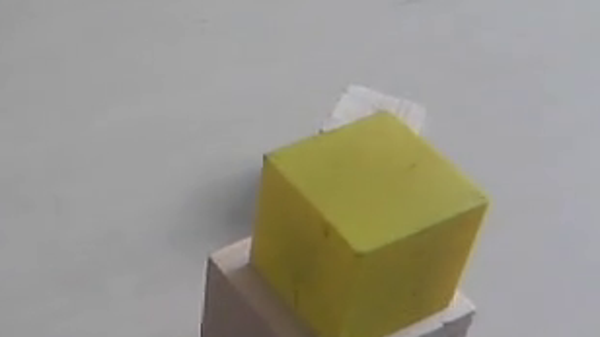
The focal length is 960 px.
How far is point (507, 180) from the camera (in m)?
0.568
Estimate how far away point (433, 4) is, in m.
0.700
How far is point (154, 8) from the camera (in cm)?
67.8
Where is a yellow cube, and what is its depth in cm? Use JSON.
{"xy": [367, 215], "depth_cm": 33.5}
